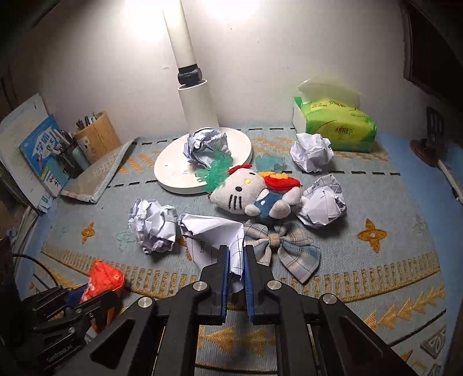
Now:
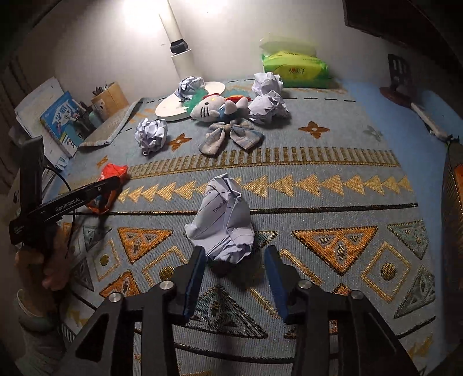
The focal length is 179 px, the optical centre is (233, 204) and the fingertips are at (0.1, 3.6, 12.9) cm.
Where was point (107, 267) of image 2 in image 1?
out of view
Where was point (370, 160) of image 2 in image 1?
[419, 273]
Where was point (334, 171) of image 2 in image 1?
[391, 301]
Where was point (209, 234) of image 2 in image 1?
out of view
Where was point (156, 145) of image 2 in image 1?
[164, 245]
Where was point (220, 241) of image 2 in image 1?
out of view
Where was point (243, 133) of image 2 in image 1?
[297, 254]
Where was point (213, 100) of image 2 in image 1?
[247, 183]
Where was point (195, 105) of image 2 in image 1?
[218, 185]
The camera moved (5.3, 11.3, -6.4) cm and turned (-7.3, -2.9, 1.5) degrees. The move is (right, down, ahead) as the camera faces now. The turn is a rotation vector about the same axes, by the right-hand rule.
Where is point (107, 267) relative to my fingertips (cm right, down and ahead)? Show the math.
In image 1: out of view, so can't triangulate
Depth by eye ≈ 16.2 cm
Right of the camera ≈ -14.9 cm
Down from the camera ≈ 7.5 cm
From the fingertips = (right, down, depth) - fingertips = (-14.9, 7.5, 16.2) - (0.1, 3.6, 12.9) = (-15.0, 3.9, 3.3) cm
If I closed now, would that point be between the fingertips? no
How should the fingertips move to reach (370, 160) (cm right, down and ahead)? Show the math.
In image 1: (419, 273)
Lens distortion: too large to triangulate
Depth by eye ≈ 16.6 cm
Right of the camera ≈ 16.7 cm
Down from the camera ≈ -5.3 cm
From the fingertips = (right, down, depth) - fingertips = (16.7, -5.3, 16.6) - (0.1, 3.6, 12.9) = (16.6, -8.9, 3.7) cm
If I closed now, would that point be between the fingertips? no
